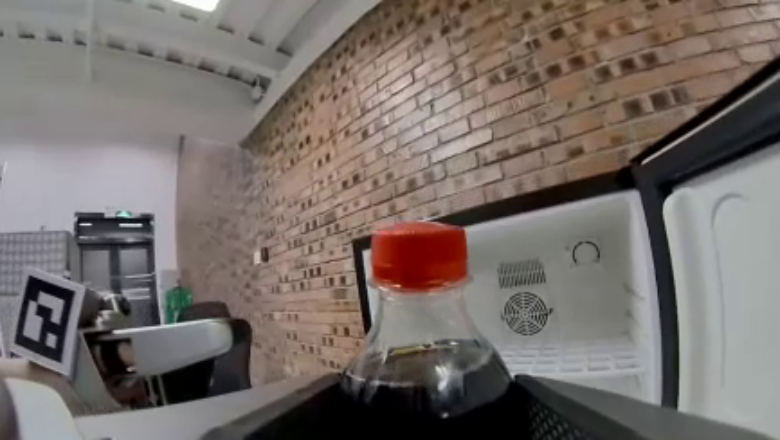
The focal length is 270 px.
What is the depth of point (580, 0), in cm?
62.0
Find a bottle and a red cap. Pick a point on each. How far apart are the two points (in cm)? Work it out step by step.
Bottle: at (426, 386), depth ≈ 7.8 cm
Red cap: at (413, 255), depth ≈ 8.0 cm
Gap across the image ≈ 4.2 cm
Depth gap = 8.0 - 7.8 = 0.2 cm
Total distance = √(gap across the image² + depth gap²) = √(4.2² + 0.2²) = 4.2 cm
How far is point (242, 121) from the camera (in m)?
1.88
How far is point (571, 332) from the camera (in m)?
0.42
